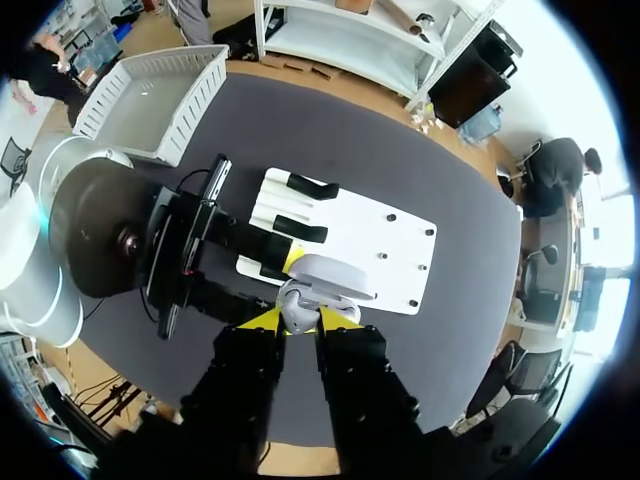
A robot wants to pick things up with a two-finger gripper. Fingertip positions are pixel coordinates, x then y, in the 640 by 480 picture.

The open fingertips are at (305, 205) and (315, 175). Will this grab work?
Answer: Yes

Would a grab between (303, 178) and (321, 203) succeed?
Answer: No

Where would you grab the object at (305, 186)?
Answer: [[306, 204], [314, 177]]

